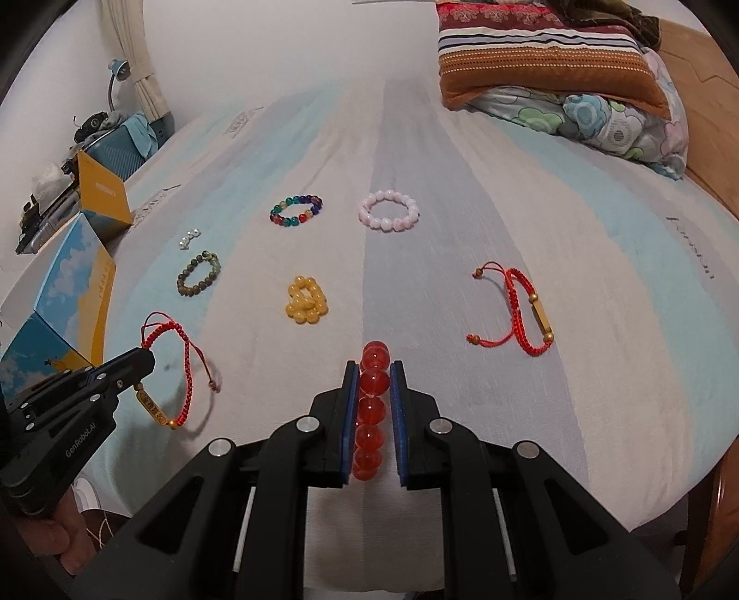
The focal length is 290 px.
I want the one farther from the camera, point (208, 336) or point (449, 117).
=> Point (449, 117).
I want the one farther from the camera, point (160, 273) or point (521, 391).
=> Point (160, 273).
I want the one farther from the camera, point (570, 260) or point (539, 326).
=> Point (570, 260).
